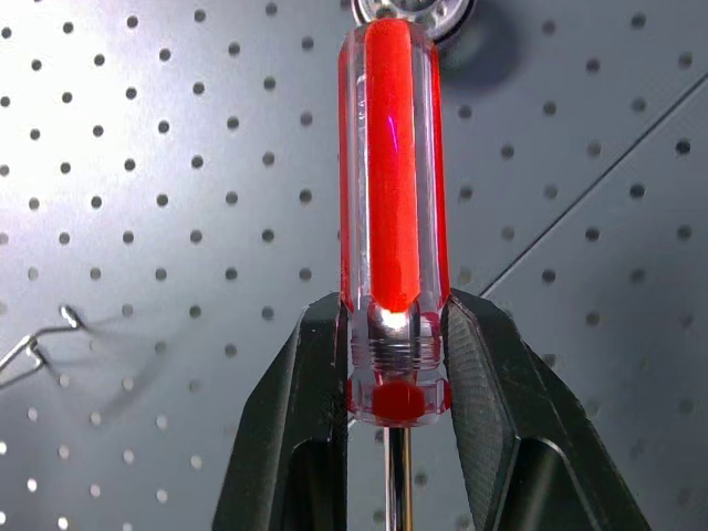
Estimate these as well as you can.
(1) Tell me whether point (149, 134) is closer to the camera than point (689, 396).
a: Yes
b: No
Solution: b
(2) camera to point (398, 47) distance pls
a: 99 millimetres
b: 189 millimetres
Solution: a
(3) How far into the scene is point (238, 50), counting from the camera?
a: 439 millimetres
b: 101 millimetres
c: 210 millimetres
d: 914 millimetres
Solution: c
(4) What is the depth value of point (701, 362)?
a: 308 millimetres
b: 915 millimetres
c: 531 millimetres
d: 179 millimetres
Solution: d
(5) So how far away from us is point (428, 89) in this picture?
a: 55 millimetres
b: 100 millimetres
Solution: b
